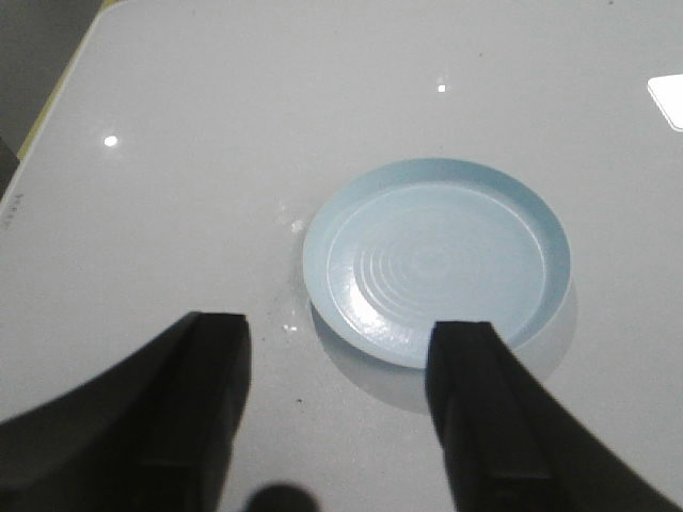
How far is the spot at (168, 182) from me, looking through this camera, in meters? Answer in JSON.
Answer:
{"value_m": 0.486}
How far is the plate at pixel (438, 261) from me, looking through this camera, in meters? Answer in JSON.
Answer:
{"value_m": 0.389}
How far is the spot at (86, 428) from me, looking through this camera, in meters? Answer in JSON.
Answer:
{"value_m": 0.073}
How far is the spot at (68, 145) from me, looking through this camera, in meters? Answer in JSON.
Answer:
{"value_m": 0.542}
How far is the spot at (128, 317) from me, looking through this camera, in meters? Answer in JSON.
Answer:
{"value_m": 0.397}
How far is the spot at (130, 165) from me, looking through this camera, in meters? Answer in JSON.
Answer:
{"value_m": 0.508}
